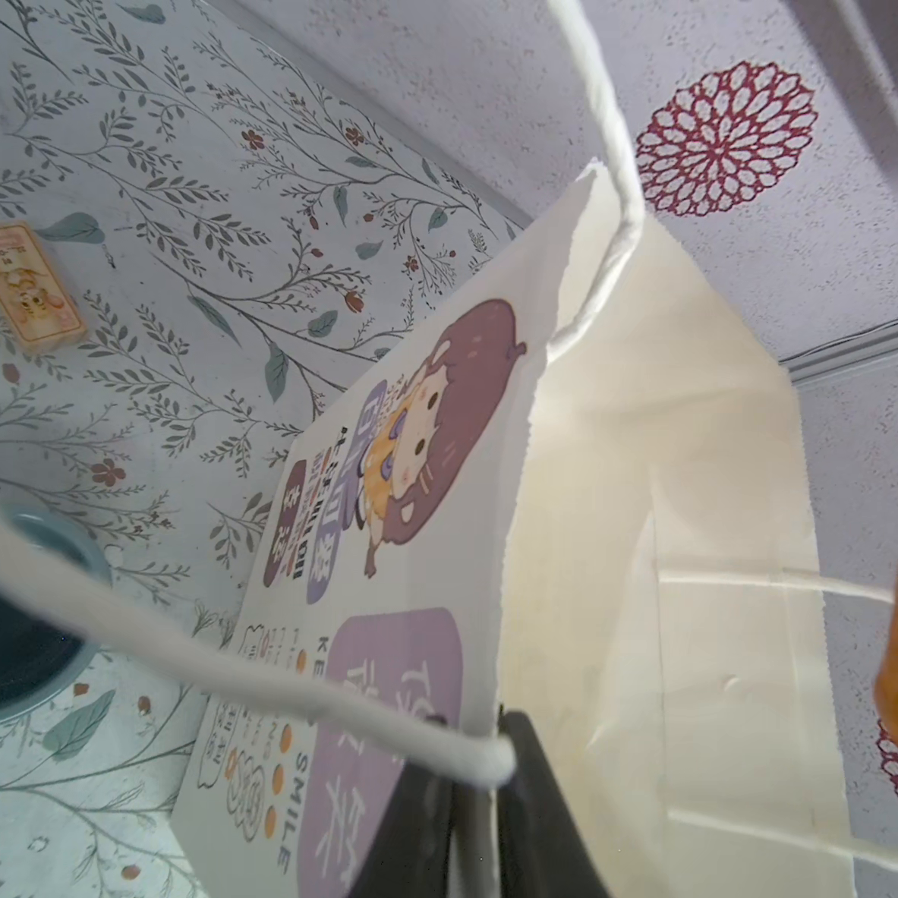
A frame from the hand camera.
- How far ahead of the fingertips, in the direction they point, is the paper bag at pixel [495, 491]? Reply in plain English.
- The gripper's remaining advance to be level with the paper bag at pixel [495, 491] is 0.04 m.
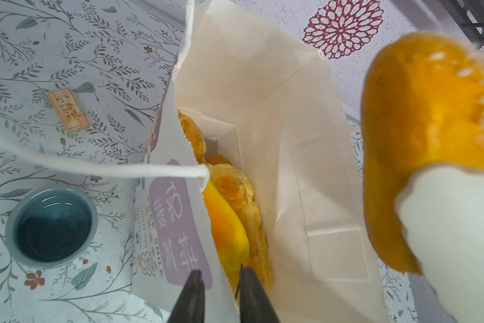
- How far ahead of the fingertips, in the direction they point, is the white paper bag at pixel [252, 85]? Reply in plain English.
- The gripper's remaining advance to be level with the white paper bag at pixel [252, 85] is 0.19 m.
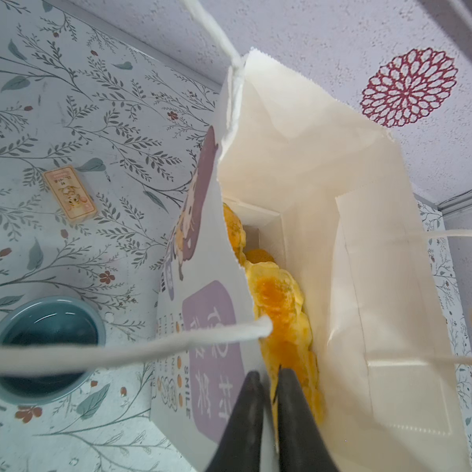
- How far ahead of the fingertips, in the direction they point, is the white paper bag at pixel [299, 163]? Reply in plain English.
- The gripper's remaining advance to be level with the white paper bag at pixel [299, 163] is 0.15 m.
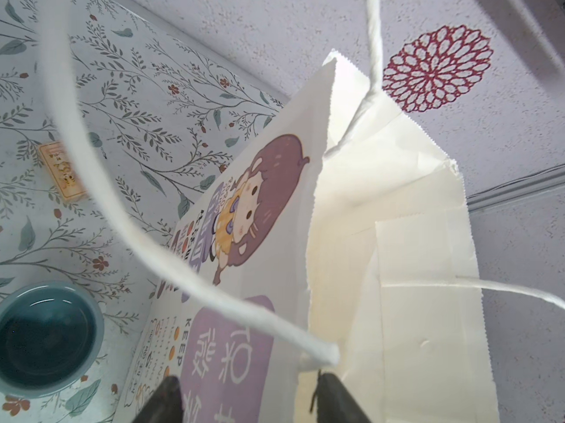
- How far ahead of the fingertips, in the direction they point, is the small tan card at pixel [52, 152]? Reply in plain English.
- The gripper's remaining advance to be level with the small tan card at pixel [52, 152] is 0.24 m.
